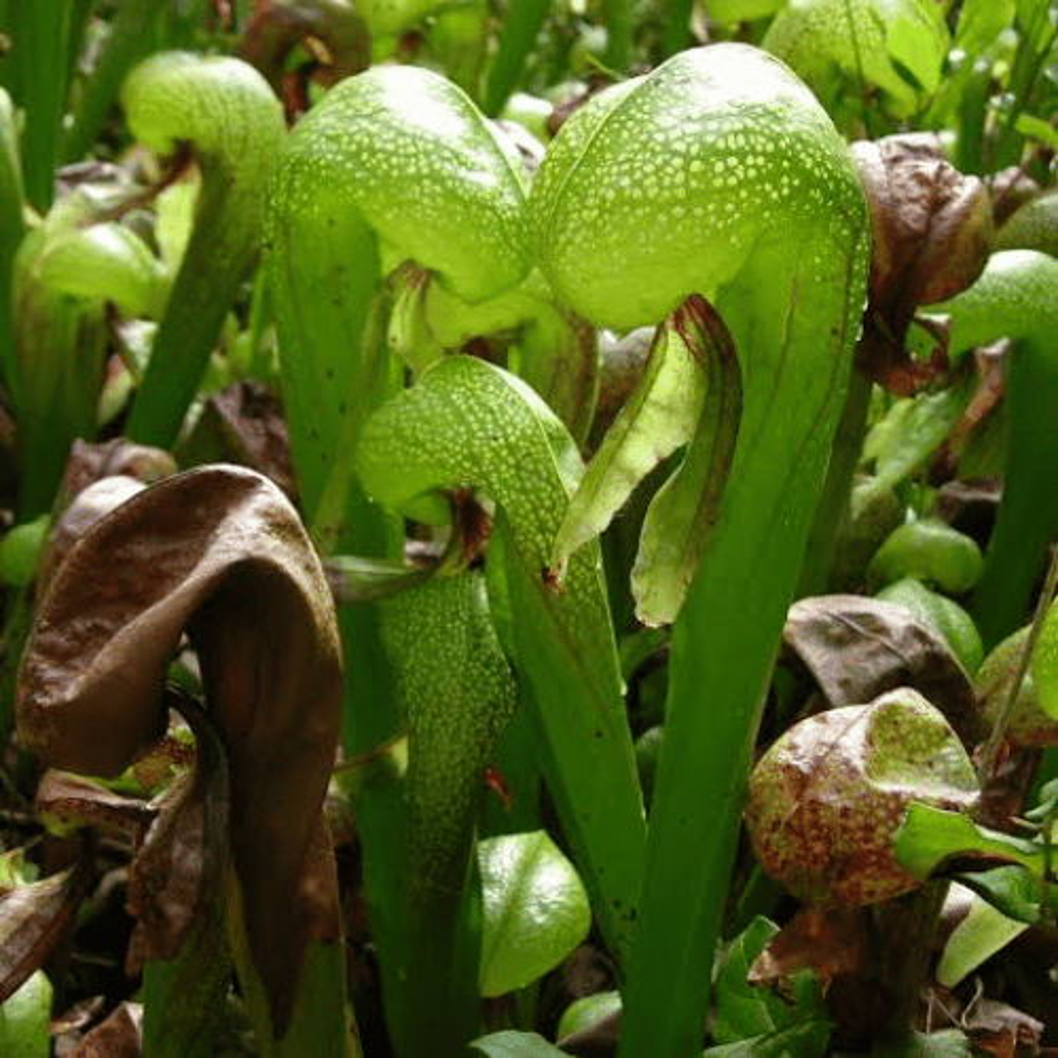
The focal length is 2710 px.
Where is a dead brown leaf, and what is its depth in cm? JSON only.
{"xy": [246, 669], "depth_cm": 73.6}
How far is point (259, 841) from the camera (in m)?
0.753
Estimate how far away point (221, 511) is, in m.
0.730
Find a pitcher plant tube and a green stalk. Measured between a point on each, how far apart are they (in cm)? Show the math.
Pitcher plant tube: pixel (223, 210), depth ≈ 118.1 cm
Green stalk: pixel (527, 610), depth ≈ 86.6 cm
Gap across the image ≈ 21.2 cm
Depth gap = 118.1 - 86.6 = 31.5 cm
Straight-line distance = sqrt(gap across the image^2 + depth gap^2) = sqrt(21.2^2 + 31.5^2) = 38.0 cm
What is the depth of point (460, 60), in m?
1.495
